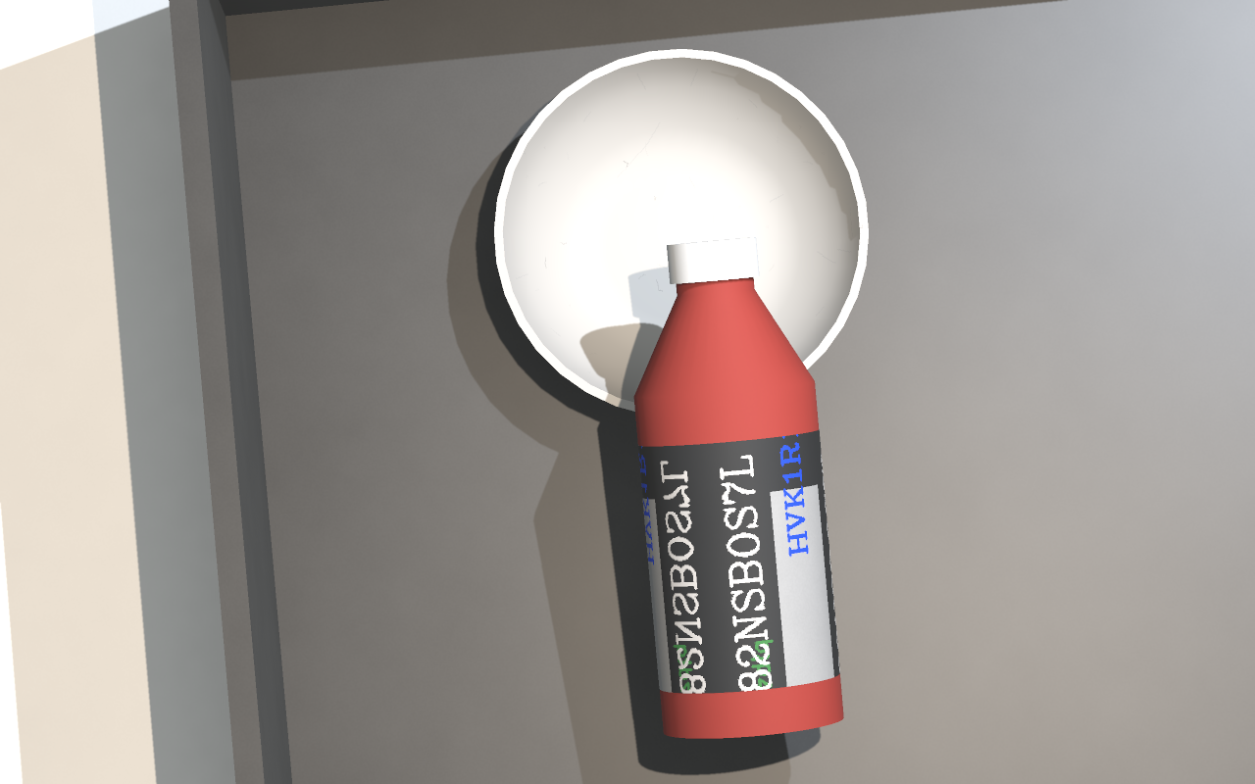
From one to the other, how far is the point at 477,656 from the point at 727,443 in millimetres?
140

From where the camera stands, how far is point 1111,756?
145.4 centimetres

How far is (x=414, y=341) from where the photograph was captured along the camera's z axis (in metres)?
1.474

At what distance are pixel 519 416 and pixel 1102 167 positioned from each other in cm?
22.3

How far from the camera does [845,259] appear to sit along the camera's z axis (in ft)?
4.764

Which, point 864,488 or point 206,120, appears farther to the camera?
point 864,488

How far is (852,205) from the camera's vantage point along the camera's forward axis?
4.755 ft

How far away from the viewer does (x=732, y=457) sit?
1.376 meters

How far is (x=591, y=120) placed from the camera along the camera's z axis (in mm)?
1466

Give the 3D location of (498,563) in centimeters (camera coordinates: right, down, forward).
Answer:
(-4.5, 5.9, 146.3)

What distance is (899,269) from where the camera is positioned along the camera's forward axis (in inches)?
58.15

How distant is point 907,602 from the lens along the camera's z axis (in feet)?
4.793

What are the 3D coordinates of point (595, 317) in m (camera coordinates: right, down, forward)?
(-0.011, -0.026, 1.468)

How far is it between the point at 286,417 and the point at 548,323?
0.324 ft

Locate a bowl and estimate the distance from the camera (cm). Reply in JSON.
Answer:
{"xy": [672, 183], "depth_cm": 147.7}

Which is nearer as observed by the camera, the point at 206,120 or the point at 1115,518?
the point at 206,120

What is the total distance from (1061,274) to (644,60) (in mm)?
165
